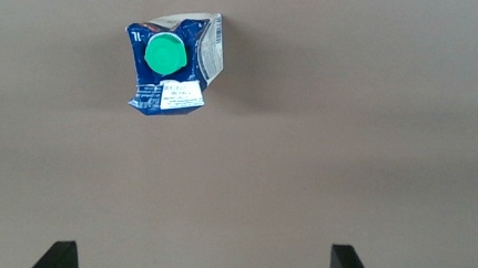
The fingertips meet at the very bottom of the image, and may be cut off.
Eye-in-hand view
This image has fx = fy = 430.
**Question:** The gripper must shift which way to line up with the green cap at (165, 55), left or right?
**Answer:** left

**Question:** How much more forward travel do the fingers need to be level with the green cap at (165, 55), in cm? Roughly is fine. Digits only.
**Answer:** 19

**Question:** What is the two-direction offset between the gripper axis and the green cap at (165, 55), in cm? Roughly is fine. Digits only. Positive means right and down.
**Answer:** -4, -7

